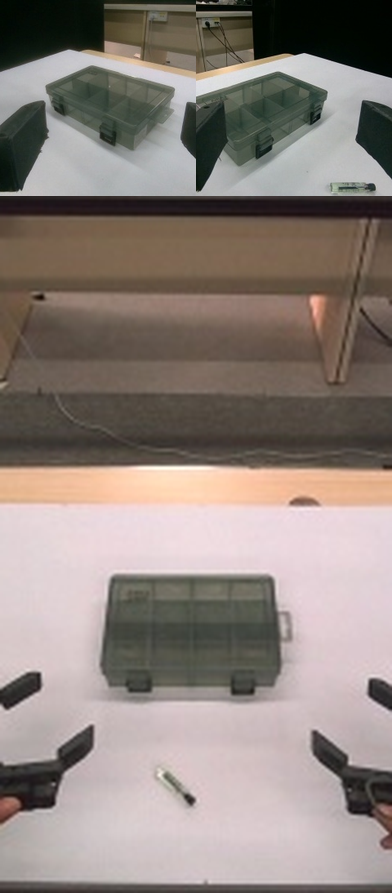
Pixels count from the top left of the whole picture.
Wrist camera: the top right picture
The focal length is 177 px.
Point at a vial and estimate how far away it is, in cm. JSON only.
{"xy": [352, 186], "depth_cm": 20.5}
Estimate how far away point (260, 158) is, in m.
0.241
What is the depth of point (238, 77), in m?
0.480
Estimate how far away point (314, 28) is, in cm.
117.3
